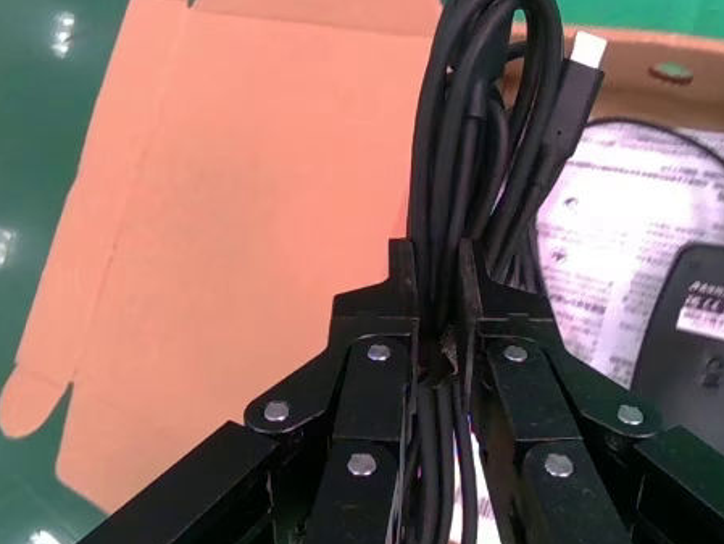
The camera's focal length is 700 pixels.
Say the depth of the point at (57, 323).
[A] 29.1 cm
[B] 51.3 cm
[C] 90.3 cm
B
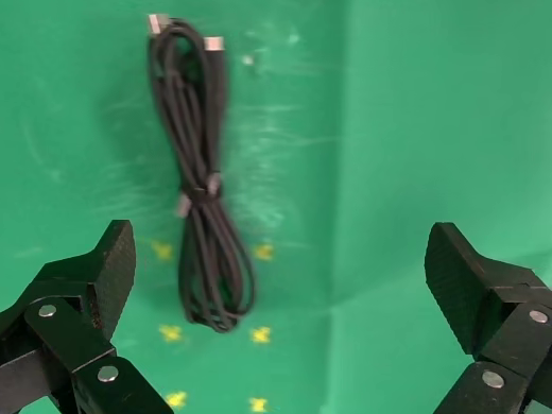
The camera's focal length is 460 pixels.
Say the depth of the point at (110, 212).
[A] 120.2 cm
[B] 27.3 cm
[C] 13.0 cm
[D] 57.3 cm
B
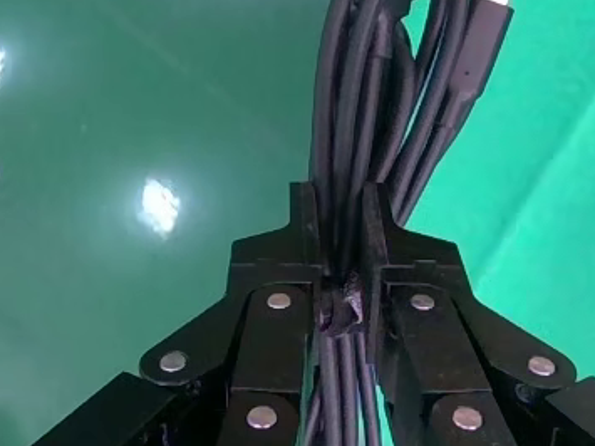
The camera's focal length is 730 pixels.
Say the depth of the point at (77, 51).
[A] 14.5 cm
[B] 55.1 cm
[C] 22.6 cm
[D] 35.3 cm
B
